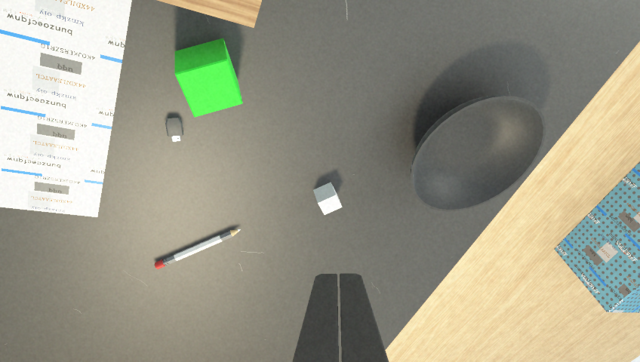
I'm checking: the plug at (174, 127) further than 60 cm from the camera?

No.

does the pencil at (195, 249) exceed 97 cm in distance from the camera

No.

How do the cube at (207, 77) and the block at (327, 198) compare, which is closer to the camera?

The cube.

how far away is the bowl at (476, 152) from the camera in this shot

Approximately 54.0 cm.

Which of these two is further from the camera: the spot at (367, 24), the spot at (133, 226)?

The spot at (133, 226).

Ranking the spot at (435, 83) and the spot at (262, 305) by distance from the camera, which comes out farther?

The spot at (262, 305).

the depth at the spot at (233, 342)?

Approximately 69.5 cm.

